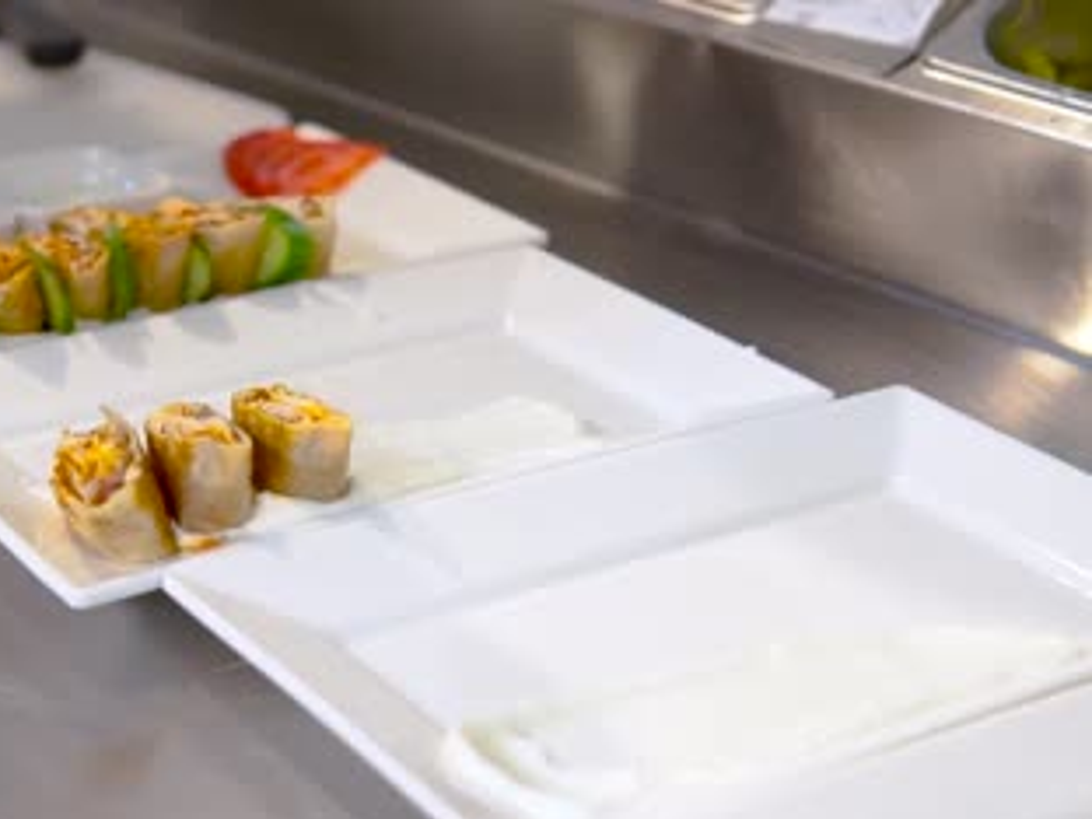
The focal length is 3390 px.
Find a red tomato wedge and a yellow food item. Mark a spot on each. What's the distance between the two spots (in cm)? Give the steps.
Red tomato wedge: at (295, 162), depth ≈ 142.4 cm
Yellow food item: at (113, 495), depth ≈ 109.9 cm
Offset in the image plane ≈ 15.0 cm
Depth offset = 142.4 - 109.9 = 32.5 cm
Straight-line distance = sqrt(offset in the image plane^2 + depth offset^2) = sqrt(15.0^2 + 32.5^2) = 35.8 cm
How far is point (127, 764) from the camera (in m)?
1.036
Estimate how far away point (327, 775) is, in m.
1.035
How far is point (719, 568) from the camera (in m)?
1.120
